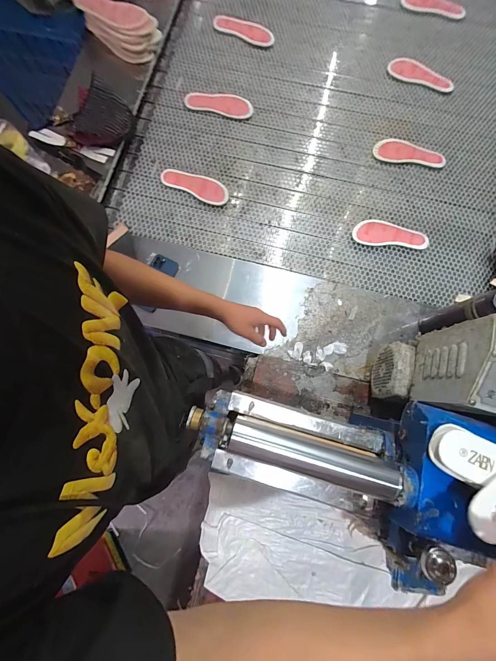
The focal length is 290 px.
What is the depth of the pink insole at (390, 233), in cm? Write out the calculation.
Opposite edges: (351, 233), (428, 238)
Actual span: about 22.7 cm
Span in the image = sqrt((428 - 351)^2 + (238 - 233)^2) = 77 px
Depth = focal length * actual span / span in the image = 290 * 22.7 / 77 = 85.5 cm
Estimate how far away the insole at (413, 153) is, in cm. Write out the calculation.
Opposite edges: (372, 150), (445, 158)
Actual span: about 22.5 cm
Span in the image = sqrt((445 - 372)^2 + (158 - 150)^2) = 73 px
Depth = focal length * actual span / span in the image = 290 * 22.5 / 73 = 89.4 cm
